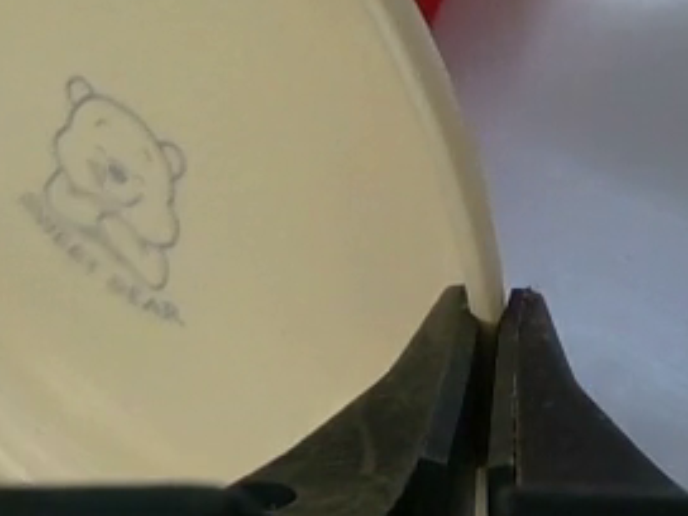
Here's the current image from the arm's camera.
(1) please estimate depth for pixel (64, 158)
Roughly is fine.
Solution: 21 centimeters
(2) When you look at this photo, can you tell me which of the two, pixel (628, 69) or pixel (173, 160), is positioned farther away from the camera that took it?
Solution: pixel (628, 69)
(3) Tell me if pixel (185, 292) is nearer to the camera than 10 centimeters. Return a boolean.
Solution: false
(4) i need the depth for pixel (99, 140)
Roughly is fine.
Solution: 20 centimeters
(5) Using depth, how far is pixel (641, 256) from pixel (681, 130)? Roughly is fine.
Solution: 5 centimeters
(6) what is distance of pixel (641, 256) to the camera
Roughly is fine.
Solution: 37 centimeters
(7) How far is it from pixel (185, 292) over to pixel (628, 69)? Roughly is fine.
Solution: 23 centimeters
